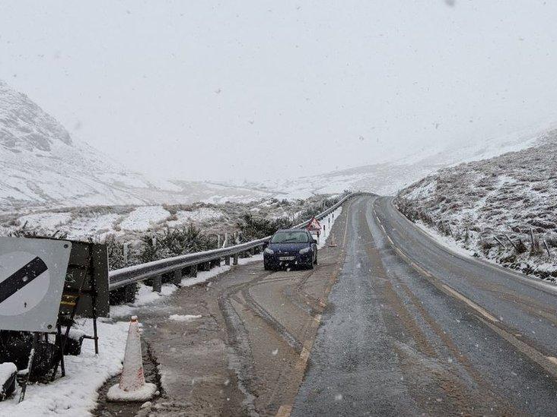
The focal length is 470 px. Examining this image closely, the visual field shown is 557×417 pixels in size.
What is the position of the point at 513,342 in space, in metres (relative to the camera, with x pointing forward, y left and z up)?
(6.34, -3.29, -1.89)

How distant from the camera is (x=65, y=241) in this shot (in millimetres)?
4379

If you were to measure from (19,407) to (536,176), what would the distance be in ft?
127

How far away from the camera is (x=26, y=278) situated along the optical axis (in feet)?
13.9

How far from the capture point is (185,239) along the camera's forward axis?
16642 millimetres

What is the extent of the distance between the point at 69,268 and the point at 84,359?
1051 mm

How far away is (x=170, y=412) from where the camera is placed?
13.7 feet

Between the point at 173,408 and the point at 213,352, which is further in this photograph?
the point at 213,352

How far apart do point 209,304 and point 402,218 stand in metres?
35.0

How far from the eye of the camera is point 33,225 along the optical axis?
104ft

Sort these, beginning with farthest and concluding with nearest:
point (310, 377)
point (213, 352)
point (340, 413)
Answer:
1. point (213, 352)
2. point (310, 377)
3. point (340, 413)

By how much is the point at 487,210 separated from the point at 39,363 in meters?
30.5

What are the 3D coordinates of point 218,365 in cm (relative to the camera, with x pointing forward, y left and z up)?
(554, 71, -186)

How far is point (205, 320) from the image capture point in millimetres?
8033

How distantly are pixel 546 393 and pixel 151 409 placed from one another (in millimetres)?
3775

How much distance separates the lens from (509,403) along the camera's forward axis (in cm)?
417

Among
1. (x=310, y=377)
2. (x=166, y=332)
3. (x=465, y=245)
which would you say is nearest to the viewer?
(x=310, y=377)

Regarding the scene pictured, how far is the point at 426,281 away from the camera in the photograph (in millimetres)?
12471

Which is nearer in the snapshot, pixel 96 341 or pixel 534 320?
pixel 96 341

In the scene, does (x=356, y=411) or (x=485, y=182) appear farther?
(x=485, y=182)

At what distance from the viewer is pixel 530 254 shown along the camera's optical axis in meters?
16.6

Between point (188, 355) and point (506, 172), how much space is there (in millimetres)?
42281

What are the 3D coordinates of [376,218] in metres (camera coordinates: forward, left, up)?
(41.54, -8.84, -0.90)
